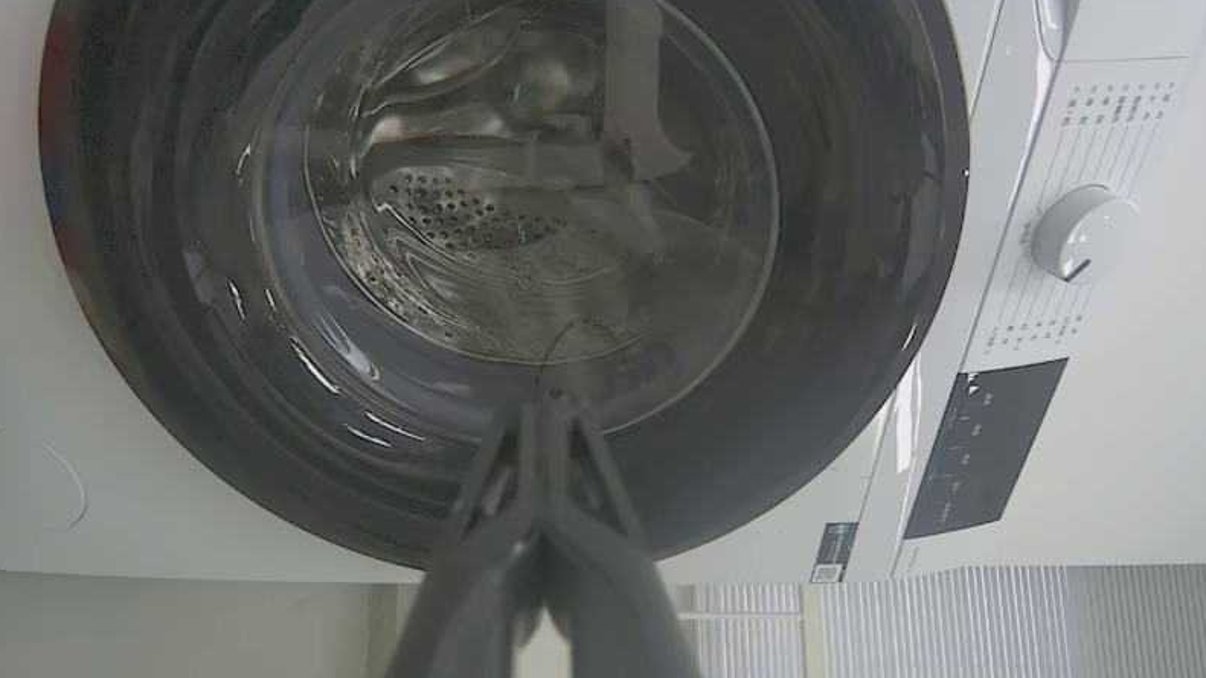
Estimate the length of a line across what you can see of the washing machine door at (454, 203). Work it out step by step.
Physical span: about 47.8 cm
Edges: (49, 203), (956, 203)
Span in pixels = 956 - 49 = 907 px
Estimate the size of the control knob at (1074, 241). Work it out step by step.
Physical span: about 5.8 cm
Edges: (1055, 277), (1105, 186)
Span in pixels = sqrt((1105 - 1055)^2 + (277 - 186)^2) = 104 px
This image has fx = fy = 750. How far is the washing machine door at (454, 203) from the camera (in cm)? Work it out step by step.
Distance = focal length * physical span / span in pixels = 750 * 47.8 / 907 = 39.5 cm
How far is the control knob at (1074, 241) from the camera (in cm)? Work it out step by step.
Distance = focal length * physical span / span in pixels = 750 * 5.8 / 104 = 41.8 cm
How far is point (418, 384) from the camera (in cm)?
53.4
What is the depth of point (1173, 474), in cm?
58.5
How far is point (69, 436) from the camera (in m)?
0.53
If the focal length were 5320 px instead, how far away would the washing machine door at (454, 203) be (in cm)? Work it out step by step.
Distance = focal length * physical span / span in pixels = 5320 * 47.8 / 907 = 280.4 cm
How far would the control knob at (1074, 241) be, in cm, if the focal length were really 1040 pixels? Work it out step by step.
Distance = focal length * physical span / span in pixels = 1040 * 5.8 / 104 = 58.0 cm
